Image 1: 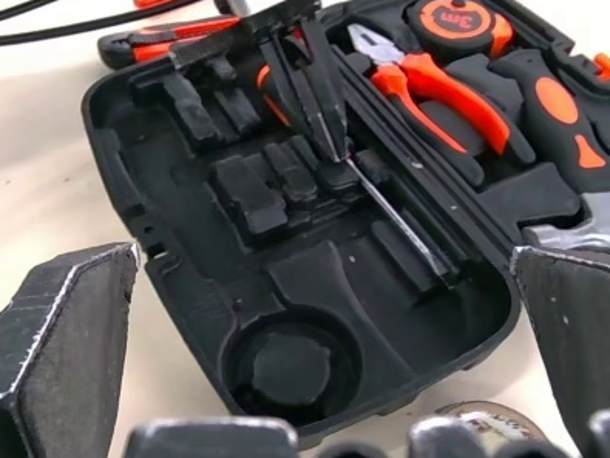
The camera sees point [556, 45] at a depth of 38 cm.
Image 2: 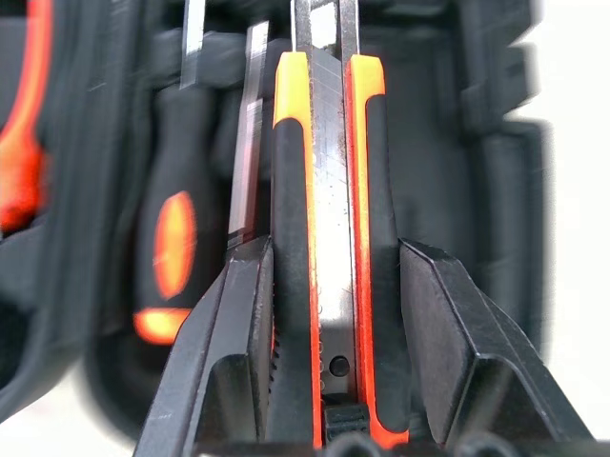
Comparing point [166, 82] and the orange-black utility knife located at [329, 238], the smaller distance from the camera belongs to the orange-black utility knife located at [329, 238].
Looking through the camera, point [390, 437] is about 8 cm away.
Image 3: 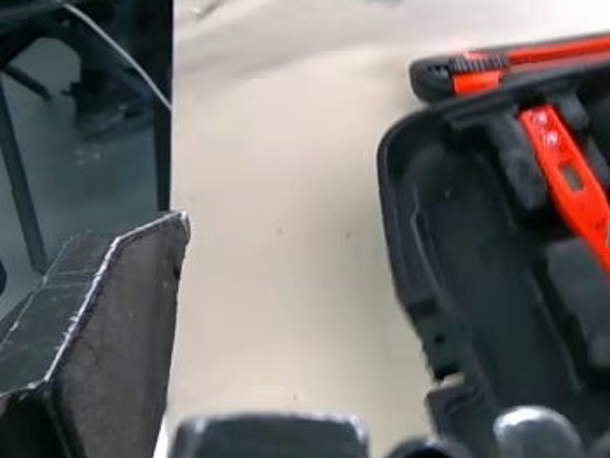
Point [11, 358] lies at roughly 6 cm from the camera.
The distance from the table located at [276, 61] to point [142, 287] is 36 cm.
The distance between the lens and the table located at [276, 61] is 43 cm.
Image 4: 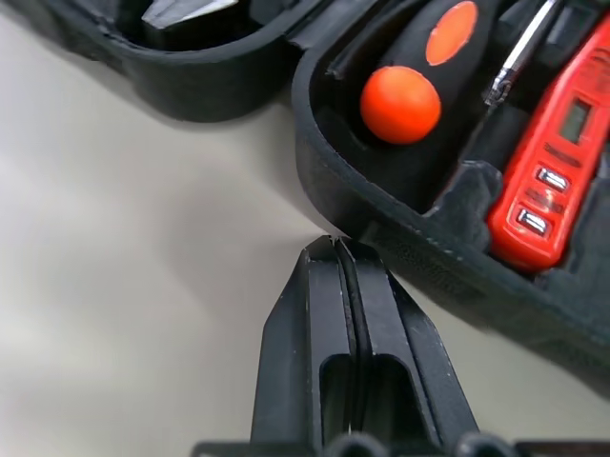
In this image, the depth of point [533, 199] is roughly 9 cm.
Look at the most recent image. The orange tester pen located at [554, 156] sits 10 cm from the camera.
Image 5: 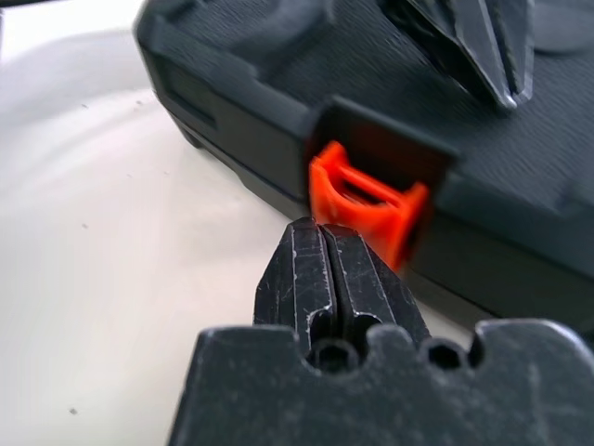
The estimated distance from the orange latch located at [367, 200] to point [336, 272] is 3 cm.
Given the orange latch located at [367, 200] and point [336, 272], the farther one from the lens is the orange latch located at [367, 200].
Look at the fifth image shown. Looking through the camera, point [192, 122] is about 14 cm away.
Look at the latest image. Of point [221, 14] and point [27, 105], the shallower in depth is point [221, 14].
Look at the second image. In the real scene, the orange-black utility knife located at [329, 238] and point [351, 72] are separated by 4 cm, point to point.
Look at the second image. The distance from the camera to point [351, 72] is 10 cm.
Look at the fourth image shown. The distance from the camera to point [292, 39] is 10 cm.
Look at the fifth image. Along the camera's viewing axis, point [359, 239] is 9 cm out.
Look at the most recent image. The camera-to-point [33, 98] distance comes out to 23 cm.
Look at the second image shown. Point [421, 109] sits 15 cm from the camera.
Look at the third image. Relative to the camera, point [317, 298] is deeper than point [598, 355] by 7 cm.
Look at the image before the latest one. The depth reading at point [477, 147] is 10 cm.
